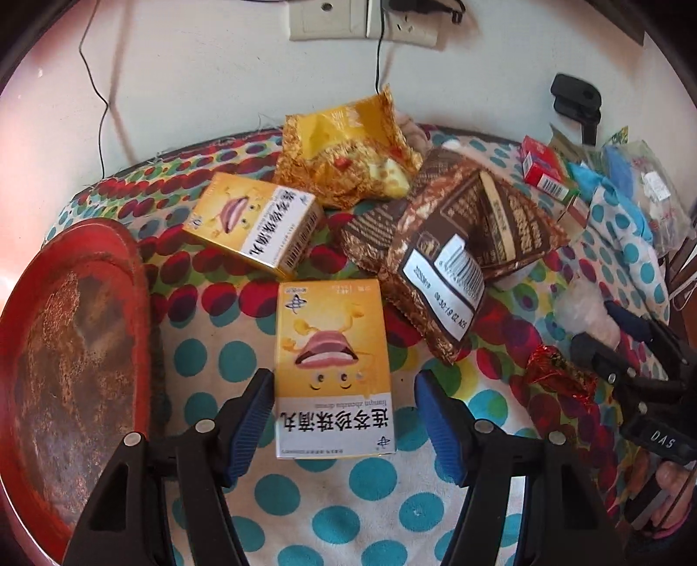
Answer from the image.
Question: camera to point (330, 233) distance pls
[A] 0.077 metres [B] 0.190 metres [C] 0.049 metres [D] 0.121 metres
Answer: [B] 0.190 metres

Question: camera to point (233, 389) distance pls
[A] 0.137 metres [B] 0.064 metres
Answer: [A] 0.137 metres

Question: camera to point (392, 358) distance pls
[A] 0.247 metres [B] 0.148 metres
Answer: [B] 0.148 metres

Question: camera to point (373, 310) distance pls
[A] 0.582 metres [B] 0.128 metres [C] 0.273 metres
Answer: [B] 0.128 metres

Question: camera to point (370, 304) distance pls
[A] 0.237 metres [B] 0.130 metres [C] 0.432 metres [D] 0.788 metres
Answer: [B] 0.130 metres

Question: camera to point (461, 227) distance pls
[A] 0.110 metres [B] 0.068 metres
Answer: [A] 0.110 metres

